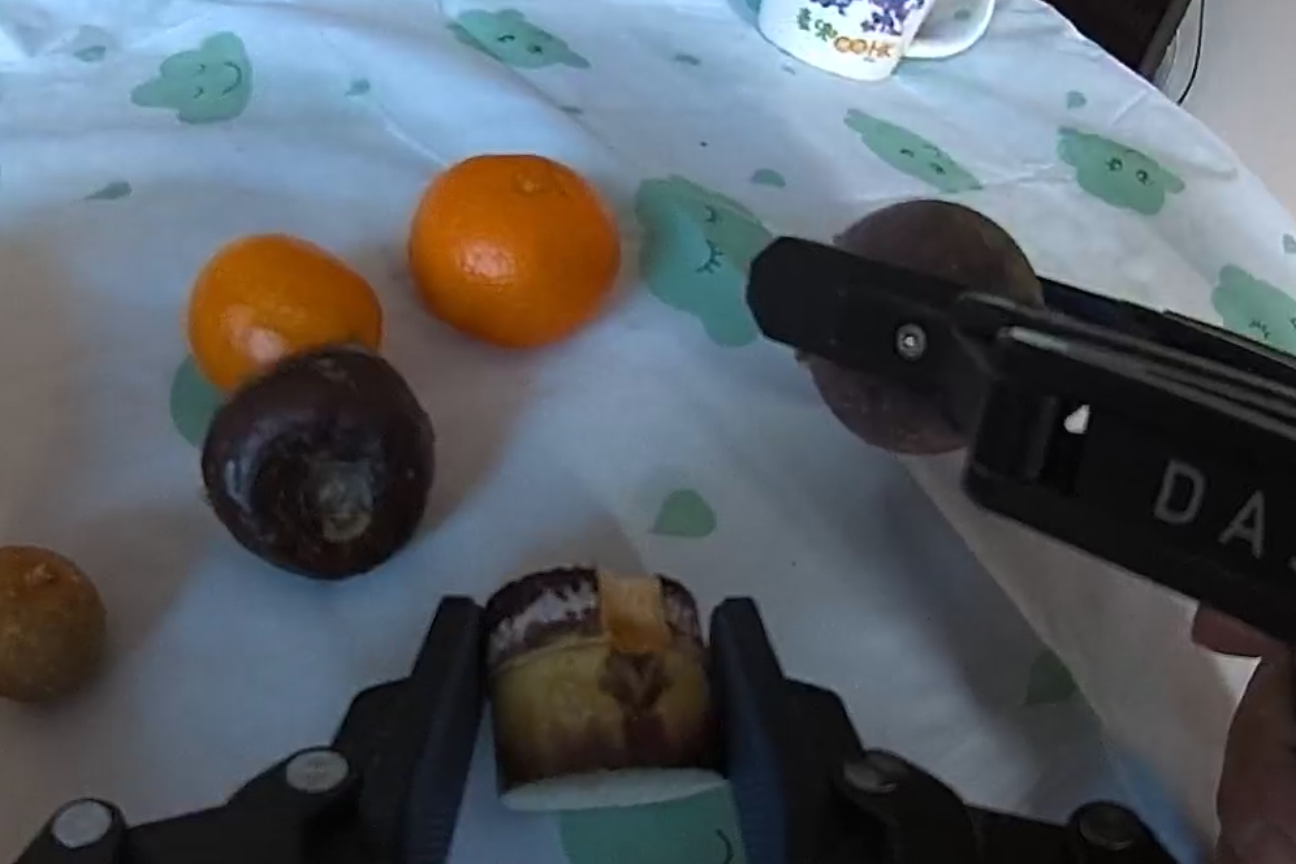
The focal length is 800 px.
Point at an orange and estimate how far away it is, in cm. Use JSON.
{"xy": [514, 243], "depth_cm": 15.9}
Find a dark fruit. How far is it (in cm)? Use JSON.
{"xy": [319, 454], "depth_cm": 11.8}
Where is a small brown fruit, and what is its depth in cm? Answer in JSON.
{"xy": [22, 608], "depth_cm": 9.4}
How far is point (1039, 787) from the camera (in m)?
0.127
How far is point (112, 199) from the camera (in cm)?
18.6
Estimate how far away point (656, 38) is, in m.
0.323
